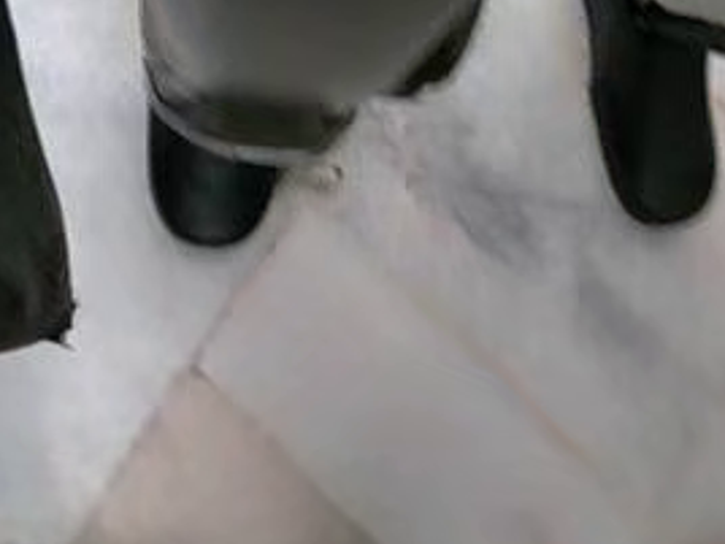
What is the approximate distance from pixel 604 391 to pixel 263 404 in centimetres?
20.8

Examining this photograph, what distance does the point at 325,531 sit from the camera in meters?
0.624

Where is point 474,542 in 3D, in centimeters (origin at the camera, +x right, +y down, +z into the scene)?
(6.7, 16.3, 63.8)

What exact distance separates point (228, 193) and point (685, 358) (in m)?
0.299

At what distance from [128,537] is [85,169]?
207 mm

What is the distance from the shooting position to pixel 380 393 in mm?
634

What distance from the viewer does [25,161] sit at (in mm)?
91

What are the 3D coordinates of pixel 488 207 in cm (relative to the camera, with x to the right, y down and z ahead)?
(7.4, -3.7, 65.3)

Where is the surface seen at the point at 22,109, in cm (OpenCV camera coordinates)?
(-2.7, -1.3, 9.0)

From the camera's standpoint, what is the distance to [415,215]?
645 mm

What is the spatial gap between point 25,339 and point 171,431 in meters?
0.528

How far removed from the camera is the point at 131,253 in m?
0.619

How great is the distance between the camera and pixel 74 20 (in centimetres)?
62.4

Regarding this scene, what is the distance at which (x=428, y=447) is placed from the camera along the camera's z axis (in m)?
0.637

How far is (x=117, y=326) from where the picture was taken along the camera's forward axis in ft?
2.014

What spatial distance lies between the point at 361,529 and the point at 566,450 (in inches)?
5.30

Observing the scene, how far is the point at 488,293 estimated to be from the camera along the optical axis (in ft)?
2.130

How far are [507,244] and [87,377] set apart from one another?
25.5 cm
